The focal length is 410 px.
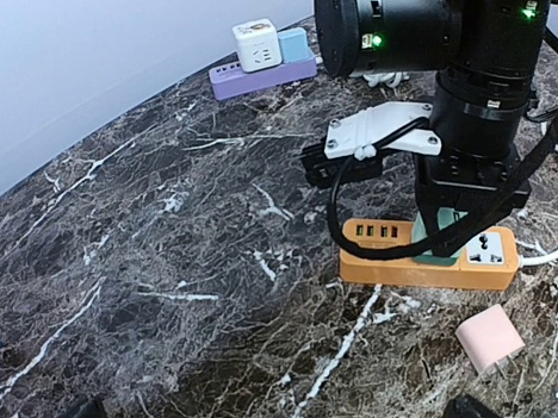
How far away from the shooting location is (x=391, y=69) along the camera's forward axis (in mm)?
183

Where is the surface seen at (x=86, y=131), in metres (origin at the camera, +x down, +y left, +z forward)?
(-0.129, 0.319, 0.620)

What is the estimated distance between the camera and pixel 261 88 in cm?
58.7

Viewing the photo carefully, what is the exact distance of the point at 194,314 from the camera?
35.9 cm

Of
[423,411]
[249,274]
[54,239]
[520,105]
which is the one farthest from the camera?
[54,239]

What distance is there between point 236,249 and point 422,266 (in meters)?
0.180

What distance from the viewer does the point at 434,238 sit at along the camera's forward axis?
0.263 meters

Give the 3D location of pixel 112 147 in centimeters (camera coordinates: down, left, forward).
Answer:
(-9.0, 24.0, 55.4)

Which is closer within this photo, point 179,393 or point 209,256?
point 179,393

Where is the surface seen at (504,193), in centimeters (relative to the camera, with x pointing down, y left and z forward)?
(-0.9, -12.6, 20.5)

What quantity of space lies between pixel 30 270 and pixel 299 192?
33.1 centimetres

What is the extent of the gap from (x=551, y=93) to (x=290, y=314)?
498 millimetres

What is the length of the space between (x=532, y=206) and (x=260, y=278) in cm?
29.4

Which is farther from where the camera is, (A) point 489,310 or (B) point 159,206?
(B) point 159,206

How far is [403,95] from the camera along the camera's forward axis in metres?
0.530

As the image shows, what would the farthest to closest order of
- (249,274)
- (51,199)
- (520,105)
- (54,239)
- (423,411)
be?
(51,199) → (54,239) → (249,274) → (423,411) → (520,105)

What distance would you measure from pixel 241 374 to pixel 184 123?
0.371 meters

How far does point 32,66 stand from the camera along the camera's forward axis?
1.661ft

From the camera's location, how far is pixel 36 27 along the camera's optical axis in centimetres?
48.0

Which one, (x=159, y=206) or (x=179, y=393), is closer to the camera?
(x=179, y=393)

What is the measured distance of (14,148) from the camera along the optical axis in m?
0.547

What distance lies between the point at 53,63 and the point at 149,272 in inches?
14.76

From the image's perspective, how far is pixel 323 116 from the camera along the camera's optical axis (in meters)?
0.524
